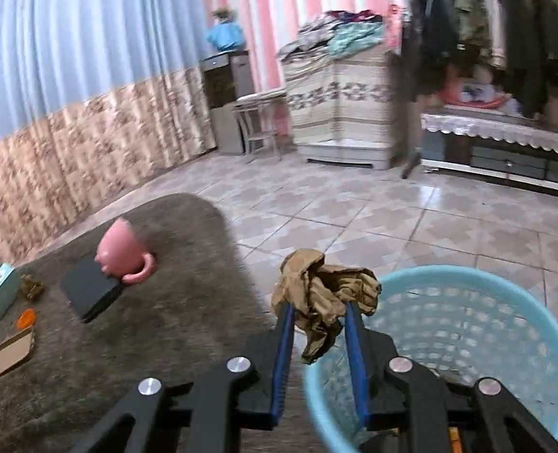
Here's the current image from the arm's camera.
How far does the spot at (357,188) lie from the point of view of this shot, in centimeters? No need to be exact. 170 centimeters
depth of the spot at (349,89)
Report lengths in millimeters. 1718 millimeters
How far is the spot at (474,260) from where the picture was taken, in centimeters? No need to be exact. 97 centimeters
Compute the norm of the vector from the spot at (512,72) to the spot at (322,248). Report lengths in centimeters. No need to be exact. 137 centimeters
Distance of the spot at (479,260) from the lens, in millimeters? 963 millimeters
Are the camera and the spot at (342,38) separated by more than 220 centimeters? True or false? false
